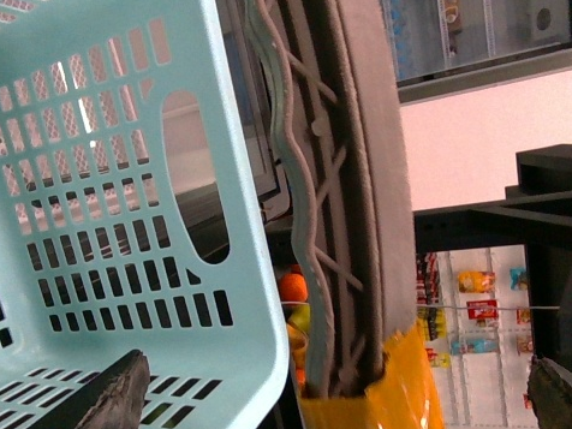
[request] Along the direction of approach, how far does the pale teal basket at pixel (54,194) lie ahead of the tips? Use mm.
[reply] 229
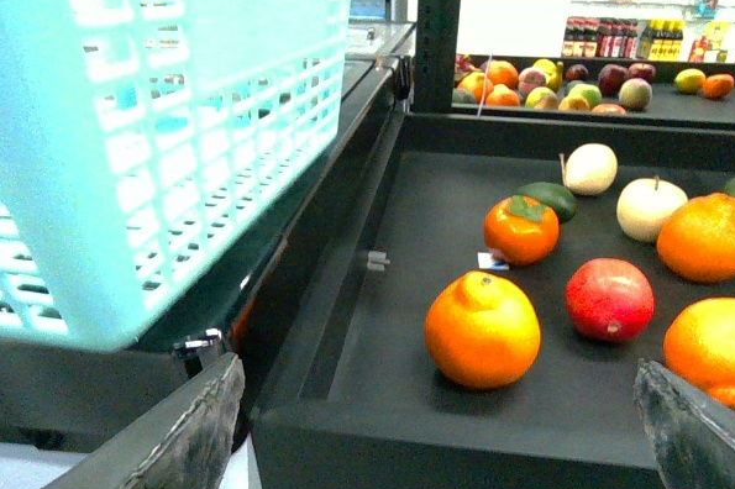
[request] Along the direction of approach, how far does the orange at pixel (482,327) lie ahead of the tips? Use mm.
[reply] 238
